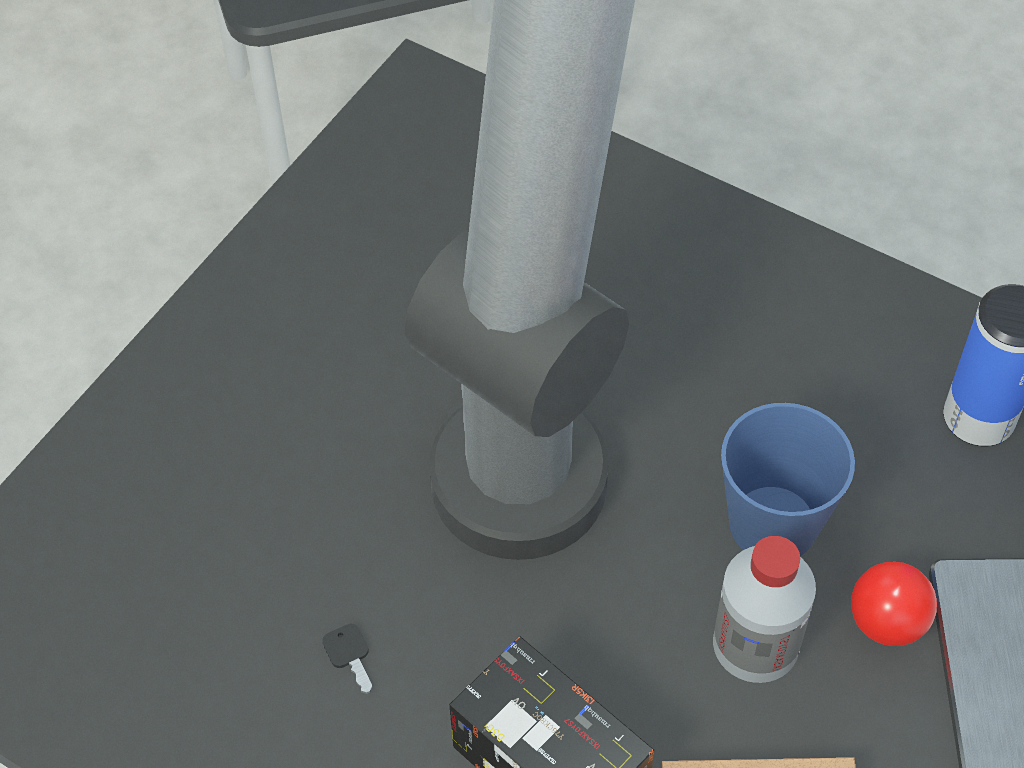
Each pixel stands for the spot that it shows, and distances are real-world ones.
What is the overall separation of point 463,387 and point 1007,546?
0.408 m

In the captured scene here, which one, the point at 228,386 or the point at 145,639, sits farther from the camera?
the point at 228,386

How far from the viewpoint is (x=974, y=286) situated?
7.938ft

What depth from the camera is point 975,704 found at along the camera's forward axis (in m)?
1.179

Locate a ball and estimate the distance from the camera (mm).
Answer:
(894, 603), 1175 mm

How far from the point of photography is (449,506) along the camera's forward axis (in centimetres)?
124.4

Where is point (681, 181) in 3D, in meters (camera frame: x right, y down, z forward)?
(0.138, -0.165, 1.452)

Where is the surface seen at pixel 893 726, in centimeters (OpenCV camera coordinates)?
(25.4, 22.8, 118.4)

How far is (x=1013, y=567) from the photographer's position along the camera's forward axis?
4.056 ft

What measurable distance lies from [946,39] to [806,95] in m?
0.248

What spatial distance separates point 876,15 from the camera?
106.75 inches

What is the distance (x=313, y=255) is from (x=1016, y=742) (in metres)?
0.643

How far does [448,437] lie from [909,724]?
0.374m

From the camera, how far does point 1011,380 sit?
1.230m

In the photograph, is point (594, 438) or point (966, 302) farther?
point (966, 302)

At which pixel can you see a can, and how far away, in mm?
(990, 371), 1229 mm

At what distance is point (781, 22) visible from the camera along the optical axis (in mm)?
2705

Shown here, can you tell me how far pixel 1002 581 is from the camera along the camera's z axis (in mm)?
1230

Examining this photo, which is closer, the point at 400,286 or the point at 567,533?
the point at 567,533
